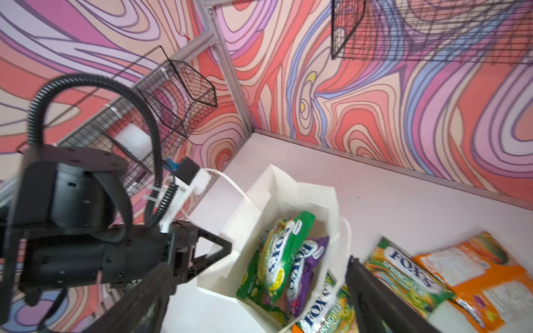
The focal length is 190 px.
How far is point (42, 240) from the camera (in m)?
0.160
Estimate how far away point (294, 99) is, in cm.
63.2
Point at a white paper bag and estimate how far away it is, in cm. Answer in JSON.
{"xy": [278, 198], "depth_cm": 38.6}
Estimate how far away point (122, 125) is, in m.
0.469
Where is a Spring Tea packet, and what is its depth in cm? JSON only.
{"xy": [391, 266], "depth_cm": 39.2}
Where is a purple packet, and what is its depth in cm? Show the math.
Position in the image: (309, 254)
Endpoints: (291, 268), (312, 276)
Apparent size = sqrt((312 - 291)^2 + (276 - 268)^2) = 22 px
True size ≈ 3.6 cm
Depth = focal length * true size / apparent size = 190 * 3.6 / 22 = 31.1 cm
